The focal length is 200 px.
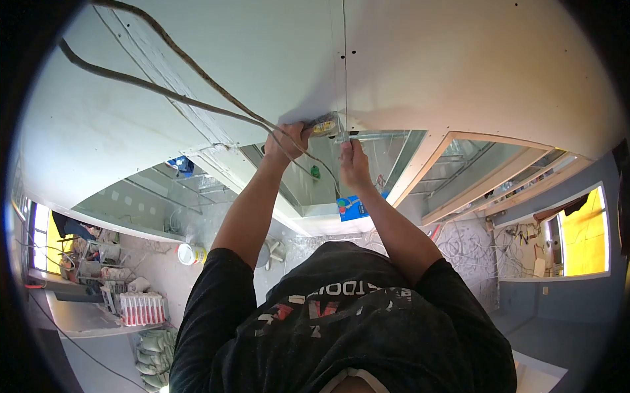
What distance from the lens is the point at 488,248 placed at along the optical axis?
2.286 m

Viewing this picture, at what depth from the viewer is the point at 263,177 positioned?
0.398 meters

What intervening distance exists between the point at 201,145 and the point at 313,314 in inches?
21.55

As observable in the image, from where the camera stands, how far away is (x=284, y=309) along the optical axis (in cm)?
23.3

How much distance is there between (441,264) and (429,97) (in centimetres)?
37.1

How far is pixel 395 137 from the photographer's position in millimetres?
1047

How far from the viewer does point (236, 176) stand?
2.468 feet

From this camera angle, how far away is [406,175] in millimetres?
851

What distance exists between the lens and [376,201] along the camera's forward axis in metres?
0.435

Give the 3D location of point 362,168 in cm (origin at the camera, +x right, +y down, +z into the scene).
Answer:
(10.8, -6.4, 44.8)

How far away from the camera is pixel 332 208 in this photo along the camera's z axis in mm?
1578

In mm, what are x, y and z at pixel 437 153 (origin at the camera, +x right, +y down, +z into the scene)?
(437, -162, 627)

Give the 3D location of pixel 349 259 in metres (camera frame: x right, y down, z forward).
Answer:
(0.059, 0.107, 0.334)

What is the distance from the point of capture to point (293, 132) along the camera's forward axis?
0.446m
